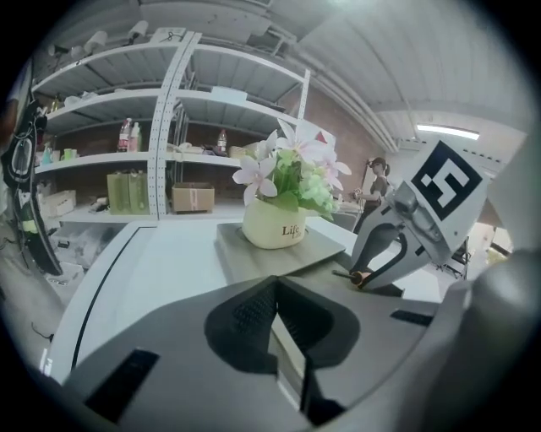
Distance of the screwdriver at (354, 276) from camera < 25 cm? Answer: Yes
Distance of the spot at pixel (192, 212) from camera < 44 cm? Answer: No
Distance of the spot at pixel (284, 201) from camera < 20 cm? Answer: Yes
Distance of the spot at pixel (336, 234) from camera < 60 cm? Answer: Yes
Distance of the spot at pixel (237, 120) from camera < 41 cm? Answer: No
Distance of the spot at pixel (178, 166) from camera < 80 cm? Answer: No
